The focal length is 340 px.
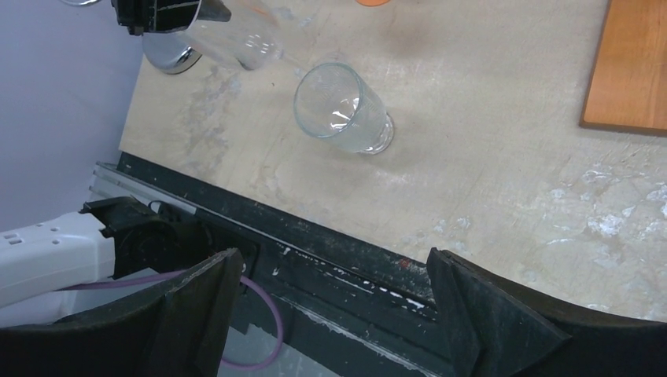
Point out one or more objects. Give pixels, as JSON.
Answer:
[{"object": "ribbed clear tumbler", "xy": [342, 110]}]

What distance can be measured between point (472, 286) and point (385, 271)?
0.901 feet

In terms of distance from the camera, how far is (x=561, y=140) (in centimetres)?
31.4

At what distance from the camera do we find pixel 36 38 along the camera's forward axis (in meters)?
0.490

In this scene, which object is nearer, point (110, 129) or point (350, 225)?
point (350, 225)

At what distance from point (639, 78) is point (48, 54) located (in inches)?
28.76

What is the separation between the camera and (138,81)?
59.3 cm

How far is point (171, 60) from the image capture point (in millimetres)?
533

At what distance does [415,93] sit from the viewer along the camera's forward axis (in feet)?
1.242

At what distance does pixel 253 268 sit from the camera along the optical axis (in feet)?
1.456

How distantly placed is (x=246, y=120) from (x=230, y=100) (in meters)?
0.045

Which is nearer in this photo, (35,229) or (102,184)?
(35,229)

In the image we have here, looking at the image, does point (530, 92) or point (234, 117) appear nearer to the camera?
point (530, 92)

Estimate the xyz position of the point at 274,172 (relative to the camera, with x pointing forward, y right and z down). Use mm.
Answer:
(451, -87, -28)

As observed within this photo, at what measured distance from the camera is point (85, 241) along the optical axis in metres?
0.320

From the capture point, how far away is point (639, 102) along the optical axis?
0.276 m

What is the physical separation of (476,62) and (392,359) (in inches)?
12.71

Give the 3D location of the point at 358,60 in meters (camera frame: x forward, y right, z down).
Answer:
(0.413, 0.022, -0.162)
